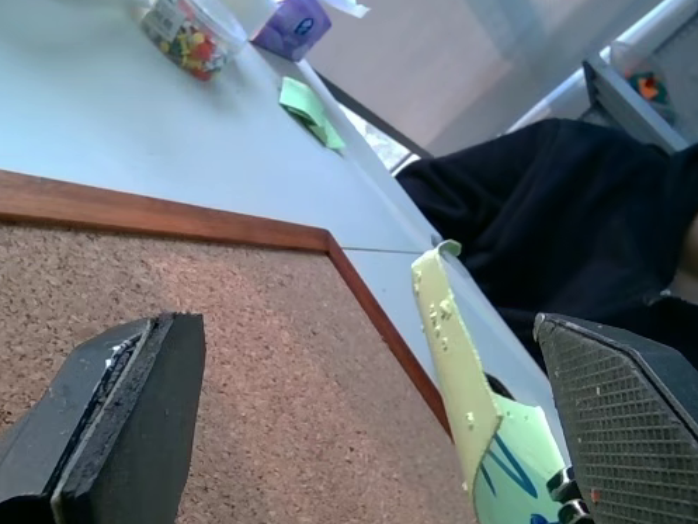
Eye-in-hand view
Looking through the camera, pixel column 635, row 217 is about 831 millimeters away.
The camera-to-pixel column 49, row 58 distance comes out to 235 millimeters.
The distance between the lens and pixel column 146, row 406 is 69 millimeters.
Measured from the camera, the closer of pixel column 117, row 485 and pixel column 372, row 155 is pixel column 117, row 485.
